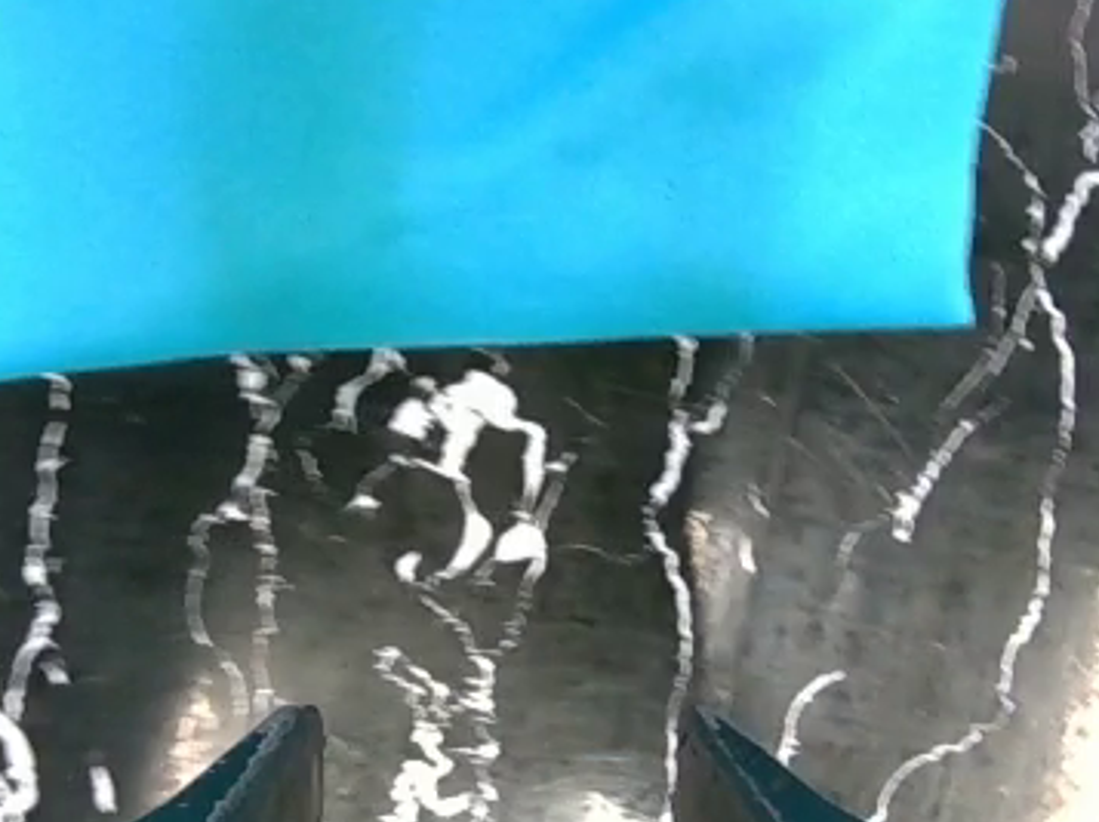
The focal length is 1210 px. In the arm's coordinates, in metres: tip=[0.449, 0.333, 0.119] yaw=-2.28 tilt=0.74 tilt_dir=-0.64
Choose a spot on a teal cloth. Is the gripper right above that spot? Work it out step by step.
Teal cloth: at (192, 93)
Going straight down, the gripper lands at: (532, 607)
Gap right in the picture ≈ -0.059 m
Gap up in the picture ≈ 0.098 m
Picture right, in the arm's axes = (cos(yaw), sin(yaw)) = (cos(-2.28), sin(-2.28)) = (-0.651, -0.759)
Picture up, in the arm's axes = (-sin(yaw), cos(yaw)) = (0.759, -0.651)
Move = gap right × picture right + gap up × picture up = -0.059 × (-0.651, -0.759) + 0.098 × (0.759, -0.651) = (0.113, -0.019) m
Target = tip + move = (0.449, 0.333) + (0.113, -0.019) = (0.562, 0.314) m
Length of the move = √(0.113² + (-0.019)²) = 0.115 m
Lined up (within 0.02 m)? 0.115 ≥ 0.02, so no
